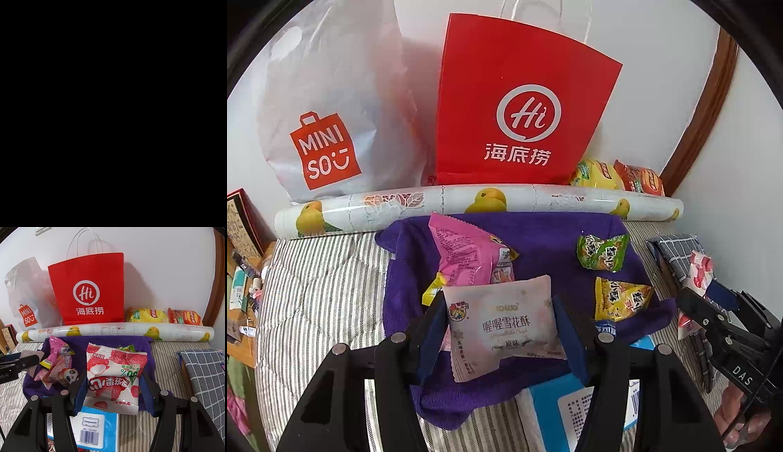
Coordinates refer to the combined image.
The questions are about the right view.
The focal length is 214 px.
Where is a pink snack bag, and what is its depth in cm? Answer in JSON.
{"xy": [470, 253], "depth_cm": 20.3}
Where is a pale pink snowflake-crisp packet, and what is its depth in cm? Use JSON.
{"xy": [505, 323], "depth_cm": 9.9}
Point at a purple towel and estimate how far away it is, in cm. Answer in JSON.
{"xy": [539, 237], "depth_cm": 30.3}
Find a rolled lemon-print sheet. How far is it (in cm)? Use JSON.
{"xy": [470, 205], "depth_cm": 25.9}
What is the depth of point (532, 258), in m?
0.285
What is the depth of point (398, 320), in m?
0.168
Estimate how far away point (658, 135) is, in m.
0.422
